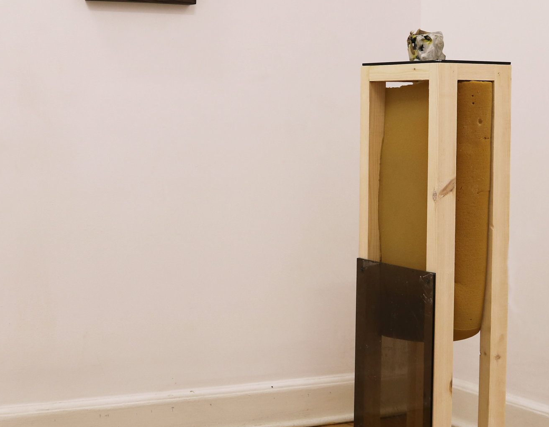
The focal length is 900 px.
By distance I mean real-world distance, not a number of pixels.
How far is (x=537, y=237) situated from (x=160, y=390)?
115cm

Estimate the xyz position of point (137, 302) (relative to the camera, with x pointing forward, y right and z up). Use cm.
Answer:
(257, -39, -25)

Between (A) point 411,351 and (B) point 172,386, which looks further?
(B) point 172,386

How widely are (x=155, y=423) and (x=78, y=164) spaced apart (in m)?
0.77

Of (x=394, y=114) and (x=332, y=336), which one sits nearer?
(x=394, y=114)

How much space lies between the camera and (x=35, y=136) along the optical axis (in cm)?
242

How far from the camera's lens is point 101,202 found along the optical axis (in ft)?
8.23

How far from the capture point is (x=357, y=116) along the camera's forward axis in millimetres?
2806

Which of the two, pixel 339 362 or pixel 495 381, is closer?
pixel 495 381

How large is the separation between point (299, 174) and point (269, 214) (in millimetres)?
156

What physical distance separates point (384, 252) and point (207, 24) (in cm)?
93

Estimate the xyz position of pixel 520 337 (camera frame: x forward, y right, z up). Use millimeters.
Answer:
(2603, 696, -350)

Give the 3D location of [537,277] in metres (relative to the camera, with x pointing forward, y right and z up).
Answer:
(2.55, 0.73, -0.18)

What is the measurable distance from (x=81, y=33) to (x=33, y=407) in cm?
103

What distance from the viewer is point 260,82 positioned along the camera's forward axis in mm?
2678

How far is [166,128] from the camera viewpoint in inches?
101

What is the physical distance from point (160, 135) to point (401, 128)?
2.67ft

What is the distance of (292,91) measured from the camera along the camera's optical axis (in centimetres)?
272

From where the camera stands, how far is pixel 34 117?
241cm

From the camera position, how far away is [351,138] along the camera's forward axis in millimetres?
2811

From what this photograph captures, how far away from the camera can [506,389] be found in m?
2.50
